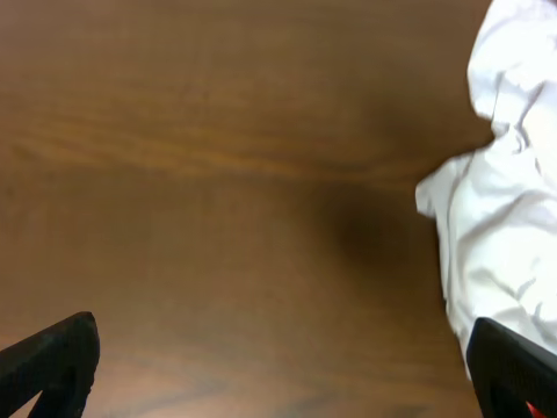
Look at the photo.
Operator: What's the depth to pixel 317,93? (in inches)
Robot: 15.2 inches.
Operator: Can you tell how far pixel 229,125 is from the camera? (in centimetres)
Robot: 37.4 centimetres.
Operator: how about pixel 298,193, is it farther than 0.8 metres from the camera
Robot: Nope.
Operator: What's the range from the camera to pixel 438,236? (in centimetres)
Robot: 33.4 centimetres.
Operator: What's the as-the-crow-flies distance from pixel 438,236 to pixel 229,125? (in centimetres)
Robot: 22.3 centimetres.
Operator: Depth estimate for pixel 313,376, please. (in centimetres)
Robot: 29.6 centimetres.
